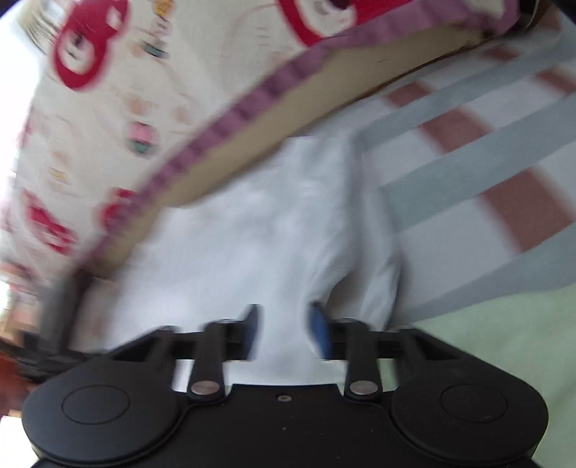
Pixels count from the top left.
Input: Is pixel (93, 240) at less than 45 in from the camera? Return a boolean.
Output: True
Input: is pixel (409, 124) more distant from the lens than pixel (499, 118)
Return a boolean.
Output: True
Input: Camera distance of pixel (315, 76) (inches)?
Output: About 14.1 in.
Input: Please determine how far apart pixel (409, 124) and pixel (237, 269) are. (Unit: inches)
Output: About 11.1 in.
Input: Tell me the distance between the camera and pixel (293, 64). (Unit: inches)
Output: About 13.5 in.
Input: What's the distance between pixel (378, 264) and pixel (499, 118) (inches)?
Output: About 8.7 in.
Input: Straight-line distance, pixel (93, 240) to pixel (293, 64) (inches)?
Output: About 27.3 in.
